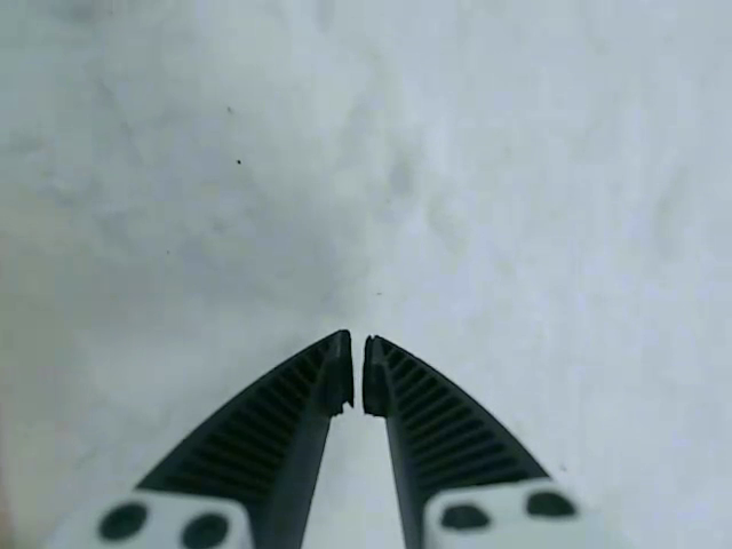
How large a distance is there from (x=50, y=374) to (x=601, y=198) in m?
0.154

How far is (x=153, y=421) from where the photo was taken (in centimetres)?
14.7

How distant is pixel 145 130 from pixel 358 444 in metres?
0.100

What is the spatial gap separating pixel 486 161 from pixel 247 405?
0.079 metres

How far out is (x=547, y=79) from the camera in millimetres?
122

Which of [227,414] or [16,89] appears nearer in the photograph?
[227,414]

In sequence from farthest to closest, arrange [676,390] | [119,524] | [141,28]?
1. [676,390]
2. [141,28]
3. [119,524]

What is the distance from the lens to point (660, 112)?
0.406 feet

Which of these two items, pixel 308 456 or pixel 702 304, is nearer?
pixel 308 456

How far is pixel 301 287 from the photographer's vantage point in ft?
0.446

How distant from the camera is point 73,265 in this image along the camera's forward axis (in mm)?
134

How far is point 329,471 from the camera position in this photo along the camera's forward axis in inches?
5.95

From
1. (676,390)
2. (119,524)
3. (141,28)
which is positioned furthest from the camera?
(676,390)

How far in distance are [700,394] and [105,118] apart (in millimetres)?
171

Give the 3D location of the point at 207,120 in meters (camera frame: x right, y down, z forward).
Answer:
(-0.041, -0.037, 0.125)

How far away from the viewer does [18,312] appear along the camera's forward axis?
0.138 metres

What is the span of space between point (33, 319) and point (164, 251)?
0.136 ft

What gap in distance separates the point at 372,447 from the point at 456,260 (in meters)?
0.060

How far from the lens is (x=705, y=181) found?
12.8cm

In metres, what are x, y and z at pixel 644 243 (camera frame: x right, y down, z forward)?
(0.068, -0.008, 0.132)

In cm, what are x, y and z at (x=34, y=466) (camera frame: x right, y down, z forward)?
(-10.0, 5.6, 15.0)

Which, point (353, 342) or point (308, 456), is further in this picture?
point (353, 342)

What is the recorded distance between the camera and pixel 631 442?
0.148m
